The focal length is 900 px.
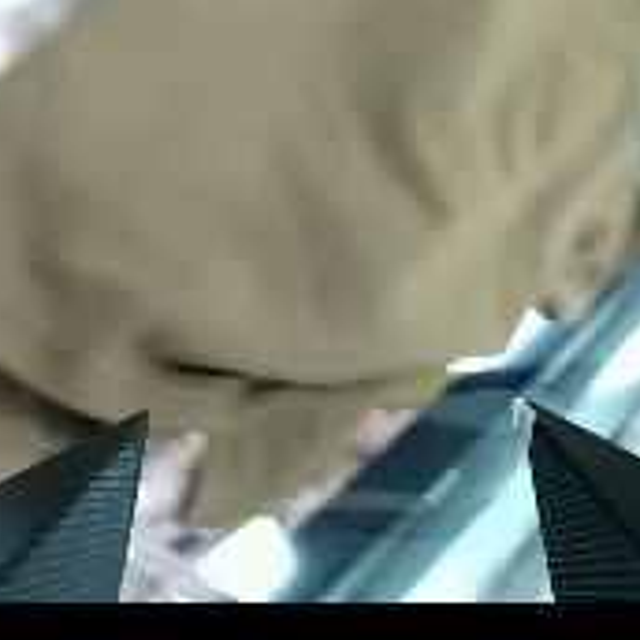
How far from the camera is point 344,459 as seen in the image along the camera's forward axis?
1.479ft

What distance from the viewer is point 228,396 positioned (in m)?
0.39

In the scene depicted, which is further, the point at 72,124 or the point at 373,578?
the point at 373,578

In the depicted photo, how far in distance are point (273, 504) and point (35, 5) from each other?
0.23 metres

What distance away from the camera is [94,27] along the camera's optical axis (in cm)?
32.3

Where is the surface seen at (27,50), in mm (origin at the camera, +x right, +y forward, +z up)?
(-103, 315, 95)

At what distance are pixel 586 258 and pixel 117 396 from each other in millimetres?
366

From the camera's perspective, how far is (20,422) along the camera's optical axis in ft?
1.07

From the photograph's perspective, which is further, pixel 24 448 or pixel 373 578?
pixel 373 578

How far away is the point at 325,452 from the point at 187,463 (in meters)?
0.08

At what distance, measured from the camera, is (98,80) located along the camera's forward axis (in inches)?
12.78

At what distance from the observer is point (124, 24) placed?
32.8 centimetres

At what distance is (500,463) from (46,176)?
0.34 meters

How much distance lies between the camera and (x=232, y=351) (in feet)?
1.25

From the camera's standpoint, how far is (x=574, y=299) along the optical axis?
596mm

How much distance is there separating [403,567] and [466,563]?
0.05 meters

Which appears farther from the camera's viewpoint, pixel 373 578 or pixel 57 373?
pixel 373 578

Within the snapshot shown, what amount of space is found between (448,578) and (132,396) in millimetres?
235

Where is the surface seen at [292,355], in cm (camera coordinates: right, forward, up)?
(-1.2, 40.2, -1.6)

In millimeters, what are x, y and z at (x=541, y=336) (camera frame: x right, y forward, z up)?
(142, 574, -11)

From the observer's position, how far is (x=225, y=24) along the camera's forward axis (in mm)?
351
